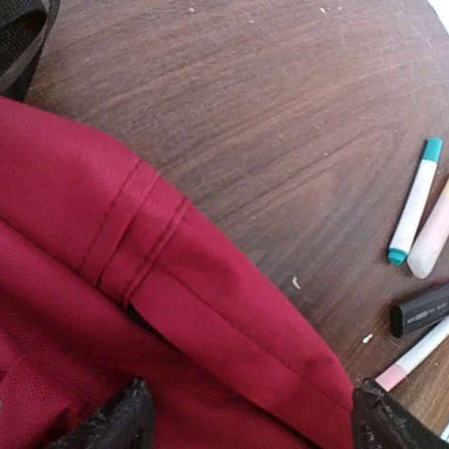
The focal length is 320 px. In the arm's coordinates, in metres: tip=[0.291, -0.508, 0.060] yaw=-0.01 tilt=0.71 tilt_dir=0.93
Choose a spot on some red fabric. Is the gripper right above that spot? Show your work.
Red fabric: pixel (65, 233)
Going straight down, the gripper lands at: (245, 391)
Offset right in the picture ≈ -0.059 m
Offset up in the picture ≈ 0.050 m
Picture right, in the arm's axes = (cos(yaw), sin(yaw)) = (cos(-0.01), sin(-0.01)) = (1.000, -0.010)
Picture up, in the arm's axes = (-sin(yaw), cos(yaw)) = (0.010, 1.000)
Move = offset right × picture right + offset up × picture up = -0.059 × (1.000, -0.010) + 0.050 × (0.010, 1.000) = (-0.058, 0.051) m
Target = tip + move = (0.291, -0.508) + (-0.058, 0.051) = (0.233, -0.457) m
Length of the move = √((-0.058)² + 0.051²) = 0.077 m
Lined up (within 0.02 m)? 0.077 ≥ 0.02, so no
